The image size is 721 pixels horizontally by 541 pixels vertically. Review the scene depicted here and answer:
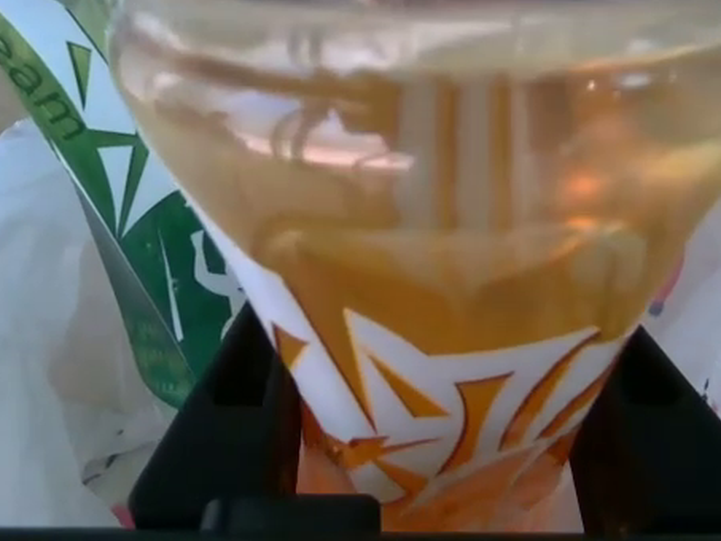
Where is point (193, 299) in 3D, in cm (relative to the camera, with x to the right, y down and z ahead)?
(-3.9, 0.7, 12.7)

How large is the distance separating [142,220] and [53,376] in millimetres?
97

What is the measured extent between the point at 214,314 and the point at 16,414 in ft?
0.26

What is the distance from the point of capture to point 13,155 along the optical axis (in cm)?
17.6

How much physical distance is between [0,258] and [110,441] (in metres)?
0.07

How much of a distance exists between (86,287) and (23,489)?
6.4 cm

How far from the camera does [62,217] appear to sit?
0.554ft

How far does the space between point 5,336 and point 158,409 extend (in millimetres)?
51

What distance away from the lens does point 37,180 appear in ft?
0.56

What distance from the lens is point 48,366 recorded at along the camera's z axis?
17.7 cm

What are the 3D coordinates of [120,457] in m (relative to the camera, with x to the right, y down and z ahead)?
(-0.076, 0.059, 0.170)

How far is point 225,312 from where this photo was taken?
13.2 cm

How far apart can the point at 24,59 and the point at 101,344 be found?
12.0 centimetres

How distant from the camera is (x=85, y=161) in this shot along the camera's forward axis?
0.334 feet

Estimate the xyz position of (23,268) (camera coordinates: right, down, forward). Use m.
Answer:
(-0.104, -0.001, 0.169)

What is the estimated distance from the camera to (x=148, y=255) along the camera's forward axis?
11.7cm

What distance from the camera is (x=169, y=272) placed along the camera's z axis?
121 mm

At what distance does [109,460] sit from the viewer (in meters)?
0.17
